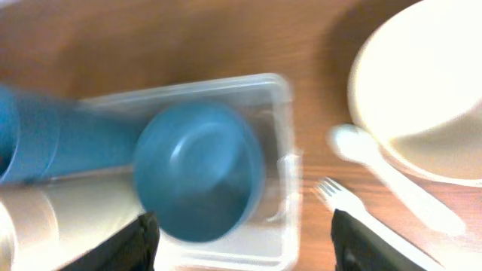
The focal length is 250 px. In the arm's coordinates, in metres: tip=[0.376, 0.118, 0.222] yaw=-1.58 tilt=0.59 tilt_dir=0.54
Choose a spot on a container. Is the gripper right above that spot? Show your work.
Container: pixel (260, 247)
Spot straight below the gripper: (299, 174)
Offset right in the picture ≈ -0.052 m
Offset up in the picture ≈ -0.099 m
Picture right, in the arm's axes = (cos(yaw), sin(yaw)) = (cos(-1.58), sin(-1.58)) = (-0.009, -1.000)
Picture up, in the arm's axes = (-sin(yaw), cos(yaw)) = (1.000, -0.009)
Move = offset right × picture right + offset up × picture up = -0.052 × (-0.009, -1.000) + (-0.099) × (1.000, -0.009) = (-0.099, 0.053) m
Target = tip + move = (0.376, 0.118) + (-0.099, 0.053) = (0.277, 0.171) m
Distance to move = √((-0.099)² + 0.053²) = 0.112 m
Lined up (within 0.02 m)? 0.112 ≥ 0.02, so no
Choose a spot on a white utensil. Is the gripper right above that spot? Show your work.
White utensil: pixel (340, 199)
Spot straight below the gripper: (299, 174)
Offset right in the picture ≈ 0.048 m
Offset up in the picture ≈ -0.029 m
Picture right, in the arm's axes = (cos(yaw), sin(yaw)) = (cos(-1.58), sin(-1.58)) = (-0.009, -1.000)
Picture up, in the arm's axes = (-sin(yaw), cos(yaw)) = (1.000, -0.009)
Move = offset right × picture right + offset up × picture up = 0.048 × (-0.009, -1.000) + (-0.029) × (1.000, -0.009) = (-0.029, -0.048) m
Target = tip + move = (0.376, 0.118) + (-0.029, -0.048) = (0.347, 0.070) m
Distance to move = √((-0.029)² + (-0.048)²) = 0.056 m
Lined up (within 0.02 m)? 0.056 ≥ 0.02, so no
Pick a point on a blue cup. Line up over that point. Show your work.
Blue cup: pixel (199, 160)
Spot straight below the gripper: (299, 174)
Offset right in the picture ≈ -0.134 m
Offset up in the picture ≈ 0.015 m
Picture right, in the arm's axes = (cos(yaw), sin(yaw)) = (cos(-1.58), sin(-1.58)) = (-0.009, -1.000)
Picture up, in the arm's axes = (-sin(yaw), cos(yaw)) = (1.000, -0.009)
Move = offset right × picture right + offset up × picture up = -0.134 × (-0.009, -1.000) + 0.015 × (1.000, -0.009) = (0.016, 0.134) m
Target = tip + move = (0.376, 0.118) + (0.016, 0.134) = (0.392, 0.252) m
Distance to move = √(0.016² + 0.134²) = 0.135 m
Already lined up (within 0.02 m)? 0.135 ≥ 0.02, so no
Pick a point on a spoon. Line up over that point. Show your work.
Spoon: pixel (352, 142)
Spot straight below the gripper: (299, 174)
Offset right in the picture ≈ 0.062 m
Offset up in the picture ≈ 0.041 m
Picture right, in the arm's axes = (cos(yaw), sin(yaw)) = (cos(-1.58), sin(-1.58)) = (-0.009, -1.000)
Picture up, in the arm's axes = (-sin(yaw), cos(yaw)) = (1.000, -0.009)
Move = offset right × picture right + offset up × picture up = 0.062 × (-0.009, -1.000) + 0.041 × (1.000, -0.009) = (0.040, -0.062) m
Target = tip + move = (0.376, 0.118) + (0.040, -0.062) = (0.416, 0.056) m
Distance to move = √(0.040² + (-0.062)²) = 0.074 m
Already lined up (within 0.02 m)? 0.074 ≥ 0.02, so no
